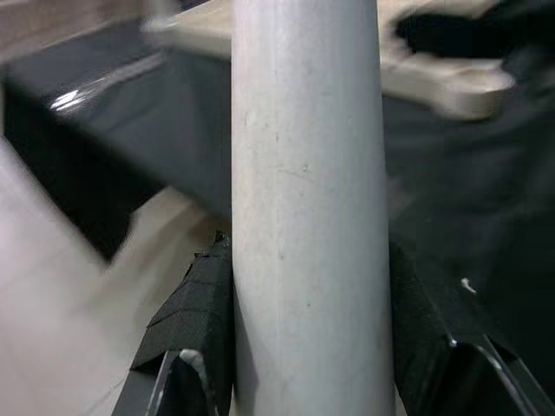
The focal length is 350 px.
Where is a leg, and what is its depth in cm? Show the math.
Position in the image: (303, 217)
Opposite edges: (232, 211), (386, 205)
Span in the image = √((386 - 232)² + (211 - 205)²) = 154 px
Real span ≈ 3.5 cm
Distance from the camera = focal length × real span / span in the image = 350 × 3.5 / 154 = 8.0 cm
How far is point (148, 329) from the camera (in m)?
0.069
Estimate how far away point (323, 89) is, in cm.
7.6
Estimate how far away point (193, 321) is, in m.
0.065
